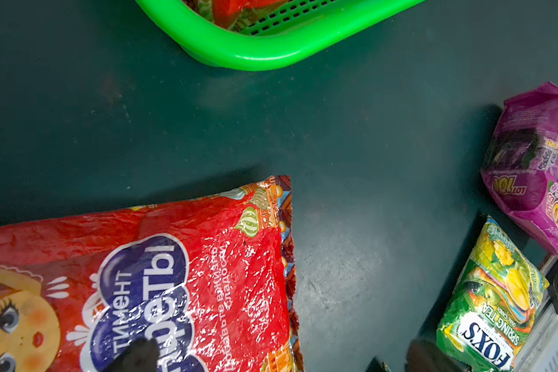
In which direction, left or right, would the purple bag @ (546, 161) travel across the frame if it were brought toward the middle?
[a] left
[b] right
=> [a]
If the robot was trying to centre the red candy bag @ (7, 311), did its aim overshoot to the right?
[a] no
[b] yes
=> [b]
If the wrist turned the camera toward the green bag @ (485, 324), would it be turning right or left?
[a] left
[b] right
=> [b]
